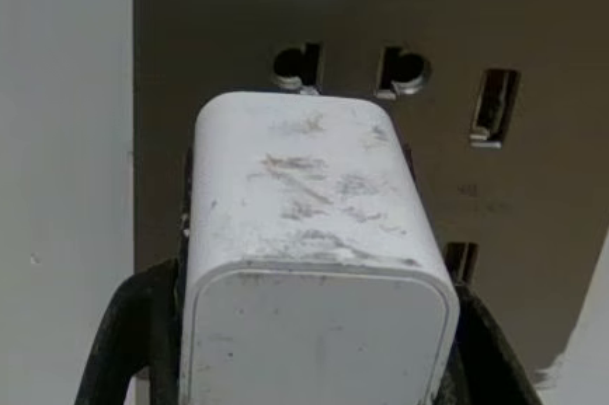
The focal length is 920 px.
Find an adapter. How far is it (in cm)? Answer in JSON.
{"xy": [308, 353], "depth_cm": 10.0}
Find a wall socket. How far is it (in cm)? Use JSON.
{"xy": [521, 27], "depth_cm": 15.3}
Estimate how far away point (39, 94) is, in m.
0.168
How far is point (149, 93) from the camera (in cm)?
15.8
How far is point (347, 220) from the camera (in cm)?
10.3
